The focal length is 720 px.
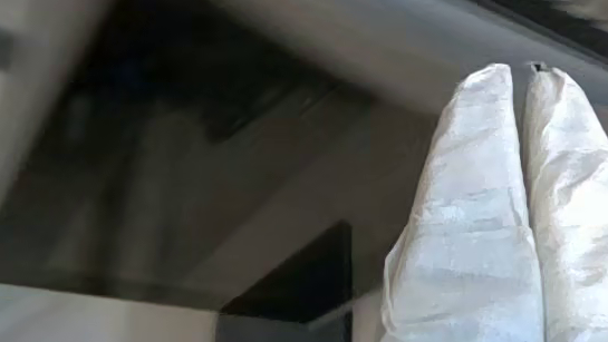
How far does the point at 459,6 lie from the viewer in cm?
22.9

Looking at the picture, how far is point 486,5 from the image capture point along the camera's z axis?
22.8 centimetres

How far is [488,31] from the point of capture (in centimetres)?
23.2

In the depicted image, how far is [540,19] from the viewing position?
234 mm

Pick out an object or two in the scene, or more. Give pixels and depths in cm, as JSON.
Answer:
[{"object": "microwave", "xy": [354, 6], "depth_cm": 23.2}]

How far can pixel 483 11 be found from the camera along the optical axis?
22.9 cm
